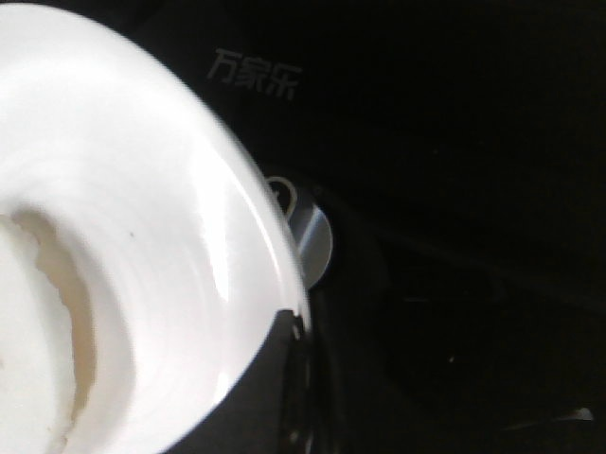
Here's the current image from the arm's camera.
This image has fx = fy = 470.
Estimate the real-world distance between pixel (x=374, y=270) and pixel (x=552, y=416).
about 7.6 cm
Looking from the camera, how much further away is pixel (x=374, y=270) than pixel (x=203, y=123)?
about 6.0 cm
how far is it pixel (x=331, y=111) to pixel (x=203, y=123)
about 8.5 cm
